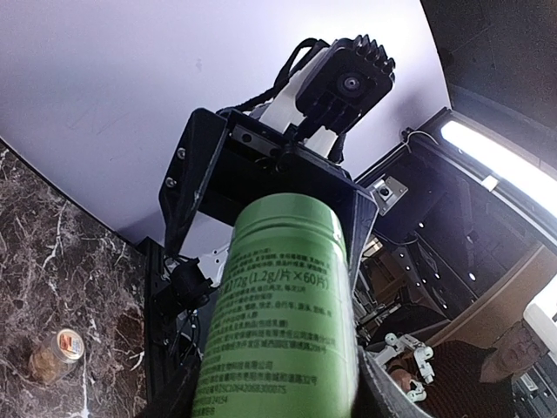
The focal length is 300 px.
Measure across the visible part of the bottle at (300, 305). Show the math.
Real span: about 4.2 cm
Edges: (217, 305), (351, 305)
Apparent span = 351 - 217 = 134 px
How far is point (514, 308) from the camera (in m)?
1.76
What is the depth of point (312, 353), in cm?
6.8
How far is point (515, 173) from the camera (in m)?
0.46
